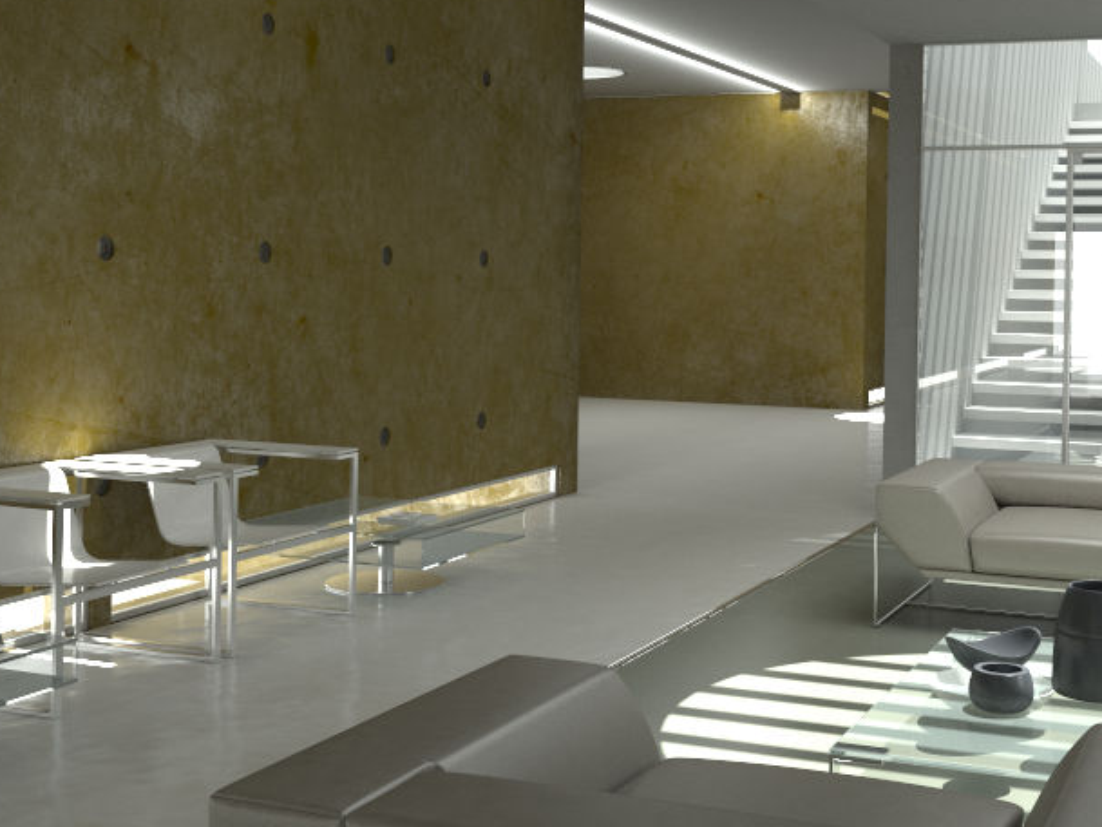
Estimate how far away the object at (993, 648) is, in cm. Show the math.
Opposite edges: (945, 641), (1041, 636)
True size ≈ 29.0 cm
Size in the image = √((1041 − 945)² + (641 − 636)²) = 96 px
Focal length ≈ 1600 px
Distance from the camera = focal length × true size ÷ size in the image = 1600 × 29.0 ÷ 96 = 483.3 cm
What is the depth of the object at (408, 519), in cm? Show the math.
Opposite edges: (376, 519), (439, 517)
True size ≈ 27.0 cm
Size in the image = √((439 − 376)² + (519 − 517)²) = 63 px
Distance from the camera = focal length × true size ÷ size in the image = 1600 × 27.0 ÷ 63 = 685.7 cm
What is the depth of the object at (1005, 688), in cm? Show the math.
Opposite edges: (968, 688), (1034, 688)
True size ≈ 18.3 cm
Size in the image = 1034 − 968 = 66 px
Distance from the camera = focal length × true size ÷ size in the image = 1600 × 18.3 ÷ 66 = 443.6 cm
